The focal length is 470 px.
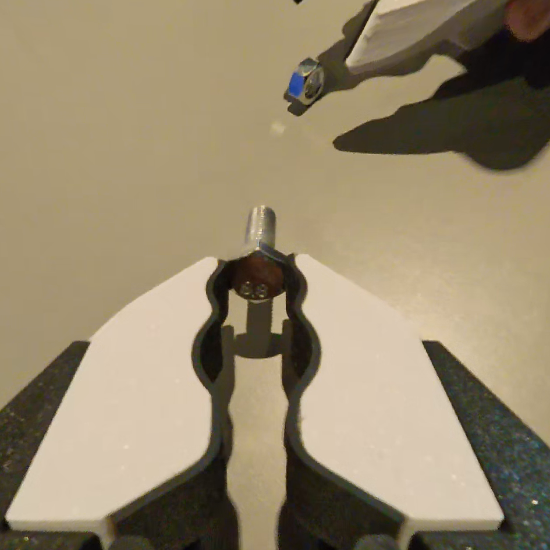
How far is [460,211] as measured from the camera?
0.597 feet

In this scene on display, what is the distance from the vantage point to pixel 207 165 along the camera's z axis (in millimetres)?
205

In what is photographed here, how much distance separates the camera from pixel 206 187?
7.84 inches

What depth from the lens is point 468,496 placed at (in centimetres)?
6.7

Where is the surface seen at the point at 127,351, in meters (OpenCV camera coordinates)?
(-0.030, 0.015, 0.091)

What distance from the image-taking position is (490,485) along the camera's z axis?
6.8 cm

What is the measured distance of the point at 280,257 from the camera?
13.0cm

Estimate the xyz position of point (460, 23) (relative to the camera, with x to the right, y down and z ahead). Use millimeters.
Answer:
(59, -80, 159)

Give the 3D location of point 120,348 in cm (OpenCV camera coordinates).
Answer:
(-3.1, 1.5, 9.1)

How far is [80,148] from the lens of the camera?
0.709 ft

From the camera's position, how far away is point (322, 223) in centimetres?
18.6

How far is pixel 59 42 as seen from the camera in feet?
0.824

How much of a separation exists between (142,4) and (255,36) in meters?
0.071
